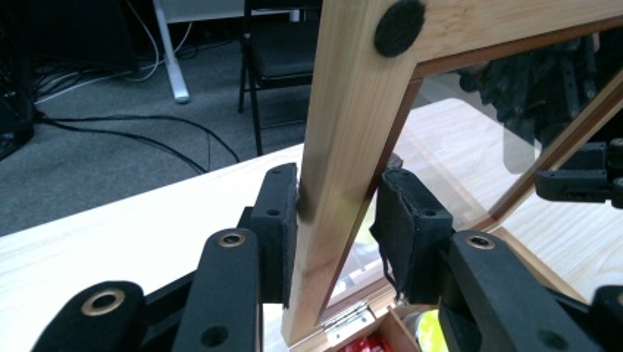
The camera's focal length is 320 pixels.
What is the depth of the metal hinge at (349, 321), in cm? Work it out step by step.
True span ≈ 3.7 cm
Edge pixels: (327, 335), (370, 309)
Span in pixels = √((370 − 327)² + (335 − 309)²) = 50 px
Depth = focal length × true span ÷ span in pixels = 320 × 3.7 ÷ 50 = 23.7 cm
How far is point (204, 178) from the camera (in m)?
0.42
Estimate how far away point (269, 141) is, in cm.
145.5
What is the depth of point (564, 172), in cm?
21.9
